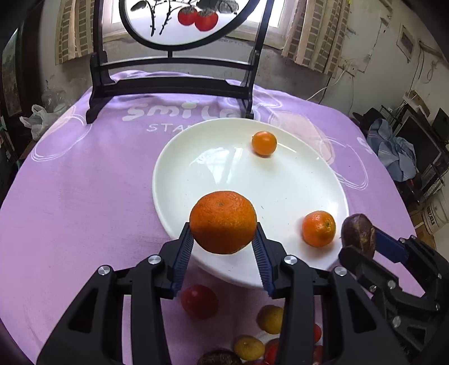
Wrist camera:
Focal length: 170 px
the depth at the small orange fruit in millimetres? about 246 mm
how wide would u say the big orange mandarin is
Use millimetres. about 41 mm
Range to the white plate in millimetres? about 217 mm
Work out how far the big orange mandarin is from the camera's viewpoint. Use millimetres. about 93 mm
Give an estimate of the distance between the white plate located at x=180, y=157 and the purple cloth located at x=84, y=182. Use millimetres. about 142 mm
